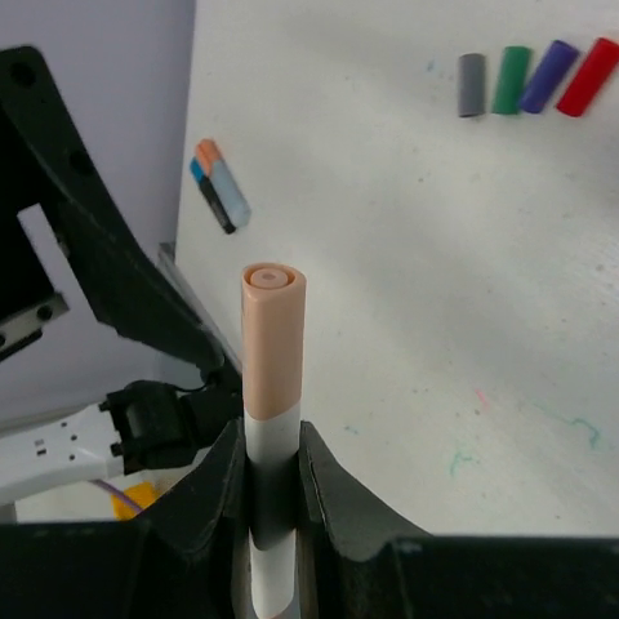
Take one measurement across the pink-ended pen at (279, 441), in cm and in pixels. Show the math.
Real size ≈ 1.2 cm
Edges: (246, 441), (298, 441)
Size in the image = 298 - 246 = 52 px
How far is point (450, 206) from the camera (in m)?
0.29
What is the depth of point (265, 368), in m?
0.10
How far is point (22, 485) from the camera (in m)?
0.45
